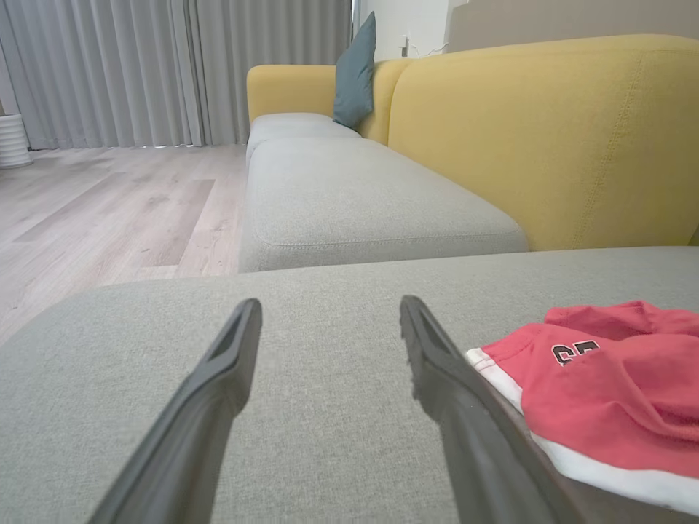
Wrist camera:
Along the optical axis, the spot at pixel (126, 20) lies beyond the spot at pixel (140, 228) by one hundred thirty-seven centimetres.
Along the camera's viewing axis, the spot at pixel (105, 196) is one hundred ninety-two centimetres out.
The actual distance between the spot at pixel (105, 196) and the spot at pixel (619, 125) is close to two hundred twenty-five centimetres.
